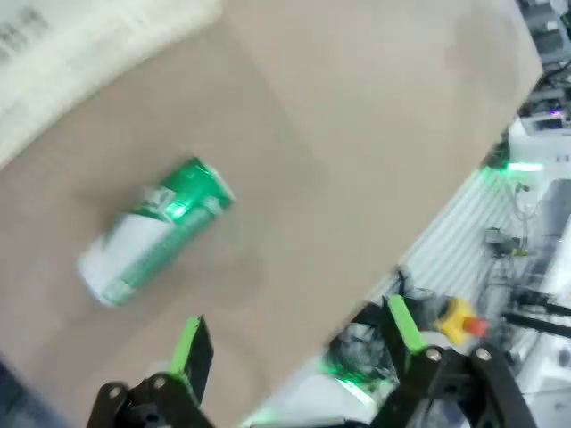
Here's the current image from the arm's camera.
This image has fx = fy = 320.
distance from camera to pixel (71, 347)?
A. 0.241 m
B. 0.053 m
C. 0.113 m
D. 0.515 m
A.
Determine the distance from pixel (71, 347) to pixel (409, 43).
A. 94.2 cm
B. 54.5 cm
B.
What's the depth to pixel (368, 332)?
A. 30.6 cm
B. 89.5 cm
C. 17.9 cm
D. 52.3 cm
D.
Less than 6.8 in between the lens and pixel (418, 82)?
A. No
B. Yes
A.
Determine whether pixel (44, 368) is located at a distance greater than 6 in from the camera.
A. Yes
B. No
A.
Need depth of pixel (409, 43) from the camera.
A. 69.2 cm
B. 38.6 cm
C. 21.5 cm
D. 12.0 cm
B.
